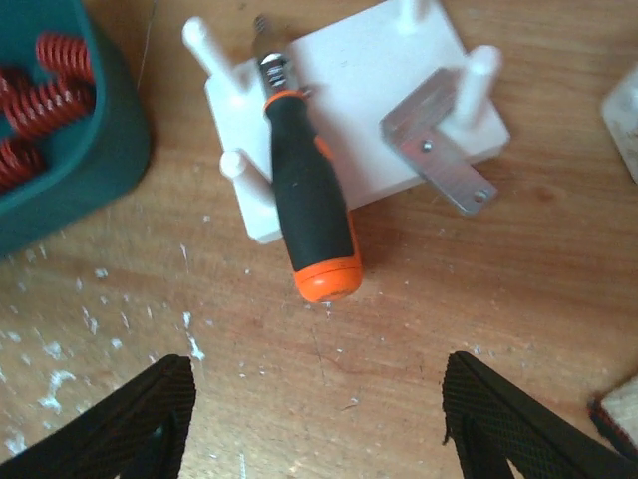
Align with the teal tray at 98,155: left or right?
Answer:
left
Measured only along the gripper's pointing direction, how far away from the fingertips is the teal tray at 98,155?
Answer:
14.2 cm
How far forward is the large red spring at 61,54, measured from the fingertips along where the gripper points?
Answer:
23.0 cm
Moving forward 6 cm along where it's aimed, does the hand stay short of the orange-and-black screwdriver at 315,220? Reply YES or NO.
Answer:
YES
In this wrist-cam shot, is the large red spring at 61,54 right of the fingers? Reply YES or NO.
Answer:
NO
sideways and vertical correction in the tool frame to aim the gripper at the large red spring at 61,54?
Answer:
left by 18.7 cm, then up by 6.6 cm
